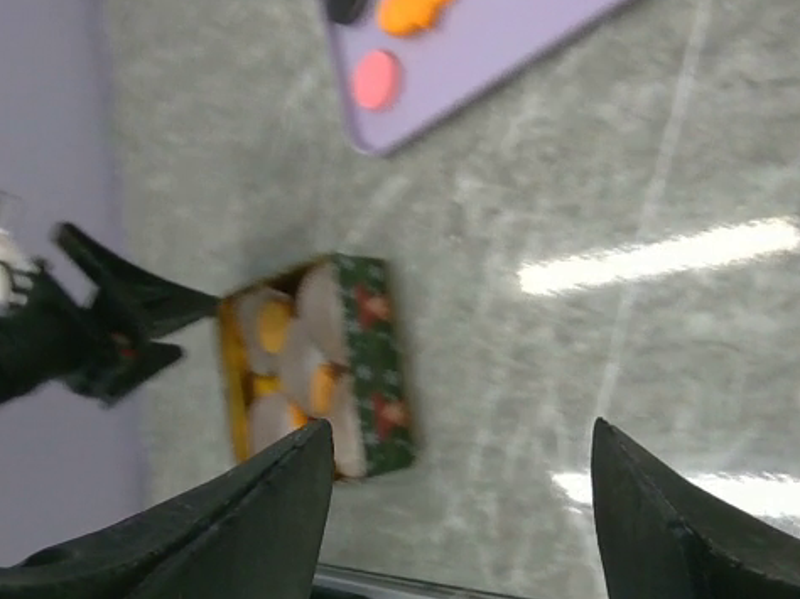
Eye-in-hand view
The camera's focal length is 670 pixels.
Query: Is the orange fish cookie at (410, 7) offset to the left relative to the end effector? (Y/N)
Result: Y.
Query: If the pink disc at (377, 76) moves to the left, does it get farther from the gripper? (Y/N)
Result: Y.
